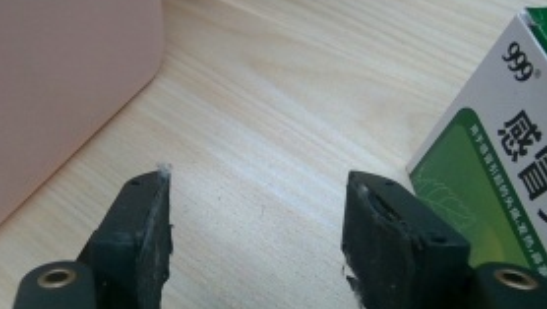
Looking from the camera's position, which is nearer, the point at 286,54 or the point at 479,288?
the point at 479,288

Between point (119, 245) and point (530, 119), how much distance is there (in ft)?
0.34

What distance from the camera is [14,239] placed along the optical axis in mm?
142

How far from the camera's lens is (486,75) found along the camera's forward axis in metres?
0.13

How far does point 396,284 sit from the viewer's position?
7.9 cm

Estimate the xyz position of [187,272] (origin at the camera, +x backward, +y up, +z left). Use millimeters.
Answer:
(-144, -41, 30)

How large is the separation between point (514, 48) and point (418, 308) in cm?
8.0

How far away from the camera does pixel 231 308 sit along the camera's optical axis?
14.0 centimetres

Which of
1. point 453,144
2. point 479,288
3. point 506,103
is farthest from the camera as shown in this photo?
point 453,144

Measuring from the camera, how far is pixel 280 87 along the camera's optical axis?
0.645 ft

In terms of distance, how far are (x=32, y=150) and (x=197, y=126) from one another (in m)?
0.07

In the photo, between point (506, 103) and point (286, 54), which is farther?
point (286, 54)

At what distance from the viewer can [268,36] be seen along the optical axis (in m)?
0.21

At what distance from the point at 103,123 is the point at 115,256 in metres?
0.12

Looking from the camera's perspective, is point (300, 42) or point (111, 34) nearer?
point (111, 34)

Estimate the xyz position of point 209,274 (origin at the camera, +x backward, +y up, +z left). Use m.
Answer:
(-0.145, -0.042, 0.022)

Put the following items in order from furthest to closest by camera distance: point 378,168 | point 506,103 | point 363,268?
point 378,168 → point 506,103 → point 363,268

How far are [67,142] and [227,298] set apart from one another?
0.271 feet

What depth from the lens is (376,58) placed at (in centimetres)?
21.4

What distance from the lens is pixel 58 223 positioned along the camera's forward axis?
0.483 feet

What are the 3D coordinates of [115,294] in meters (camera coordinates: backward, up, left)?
(-0.068, -0.024, 0.027)

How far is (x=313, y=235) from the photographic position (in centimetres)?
15.9

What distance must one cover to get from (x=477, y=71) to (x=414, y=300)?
0.278ft
